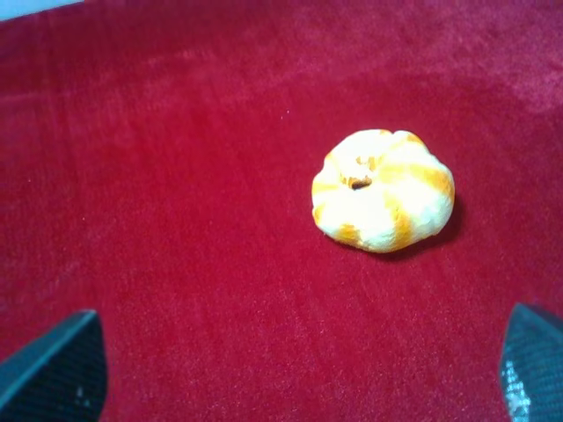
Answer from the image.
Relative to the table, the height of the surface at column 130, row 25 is 0.0cm.
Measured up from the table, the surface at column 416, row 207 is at 4.0cm.
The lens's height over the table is 36.8cm.
